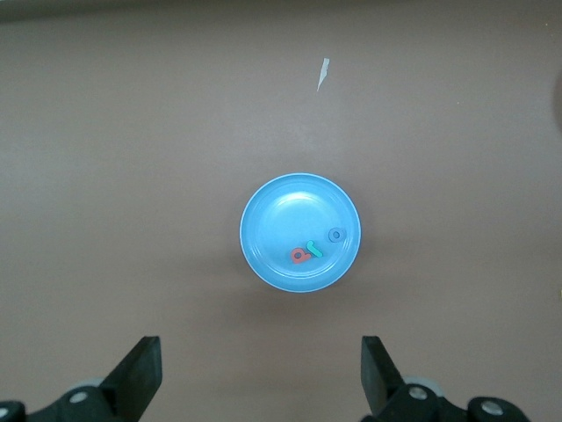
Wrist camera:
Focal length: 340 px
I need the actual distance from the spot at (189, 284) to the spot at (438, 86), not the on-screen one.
approx. 53.9 centimetres
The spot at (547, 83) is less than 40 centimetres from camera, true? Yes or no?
no
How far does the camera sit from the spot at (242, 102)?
approx. 56.8 centimetres
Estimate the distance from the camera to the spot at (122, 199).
approx. 58.8 centimetres
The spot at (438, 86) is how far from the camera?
approx. 55.7 centimetres
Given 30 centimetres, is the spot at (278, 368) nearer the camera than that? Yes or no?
no
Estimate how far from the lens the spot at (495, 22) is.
approx. 54.5 centimetres
